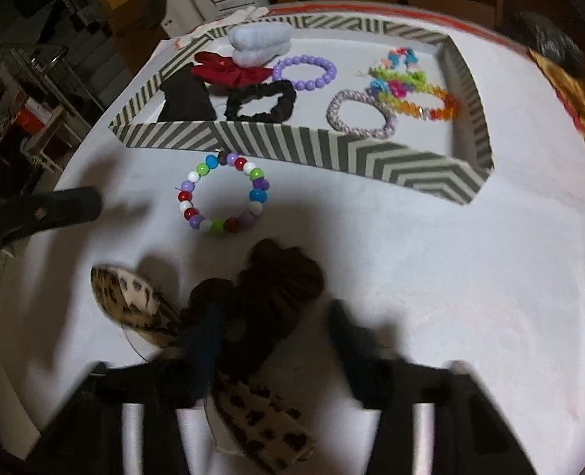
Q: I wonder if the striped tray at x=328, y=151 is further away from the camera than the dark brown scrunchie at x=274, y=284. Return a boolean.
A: true
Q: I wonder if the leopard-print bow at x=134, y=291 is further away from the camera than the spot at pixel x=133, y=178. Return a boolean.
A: false
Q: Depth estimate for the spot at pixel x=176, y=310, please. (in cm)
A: approx. 14.0 centimetres
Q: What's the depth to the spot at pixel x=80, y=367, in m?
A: approx. 0.132 metres
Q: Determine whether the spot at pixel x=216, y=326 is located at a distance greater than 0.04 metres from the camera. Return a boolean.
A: true
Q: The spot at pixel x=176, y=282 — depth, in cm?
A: approx. 14.8 centimetres
